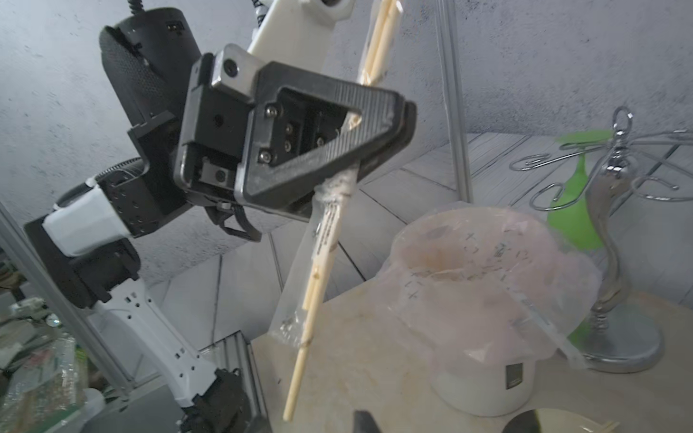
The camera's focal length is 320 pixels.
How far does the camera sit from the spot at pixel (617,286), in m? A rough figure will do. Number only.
0.49
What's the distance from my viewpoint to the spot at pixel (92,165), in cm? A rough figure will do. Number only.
56
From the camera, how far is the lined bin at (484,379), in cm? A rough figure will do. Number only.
44
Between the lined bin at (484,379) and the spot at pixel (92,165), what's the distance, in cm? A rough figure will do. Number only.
73
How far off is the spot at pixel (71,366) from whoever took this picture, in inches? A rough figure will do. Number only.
25
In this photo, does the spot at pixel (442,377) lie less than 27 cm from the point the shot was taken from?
no
